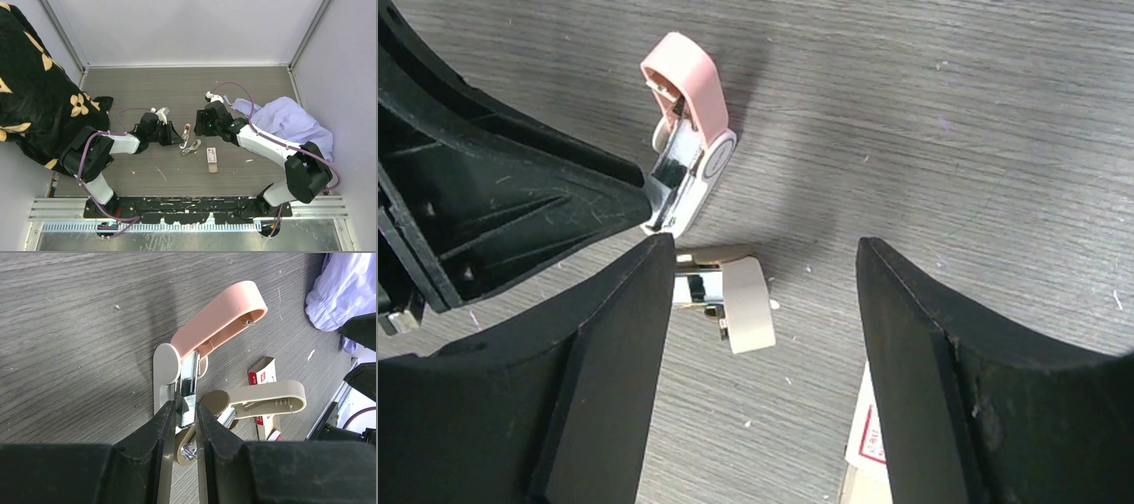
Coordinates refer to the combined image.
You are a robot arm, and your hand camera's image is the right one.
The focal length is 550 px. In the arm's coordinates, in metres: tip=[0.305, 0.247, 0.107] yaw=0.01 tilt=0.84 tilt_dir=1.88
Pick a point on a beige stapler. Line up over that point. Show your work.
Beige stapler: at (732, 307)
Where the gripper would land: (837, 205)
Gap right in the image ≈ -0.020 m
Gap up in the image ≈ -0.026 m
Image right, in the arm's axes = (cos(yaw), sin(yaw)) = (cos(0.01), sin(0.01)) = (1.000, 0.010)
Image up, in the arm's axes = (-sin(yaw), cos(yaw)) = (-0.010, 1.000)
Move = gap right * image right + gap up * image up = -0.020 * (1.000, 0.010) + (-0.026) * (-0.010, 1.000) = (-0.020, -0.026) m
New position = tip + move = (0.305, 0.247) + (-0.020, -0.026) = (0.285, 0.221) m
Distance to move = sqrt((-0.020)^2 + (-0.026)^2) = 0.033 m
Lined up before the move (within 0.02 m)? 0.033 >= 0.02, so no
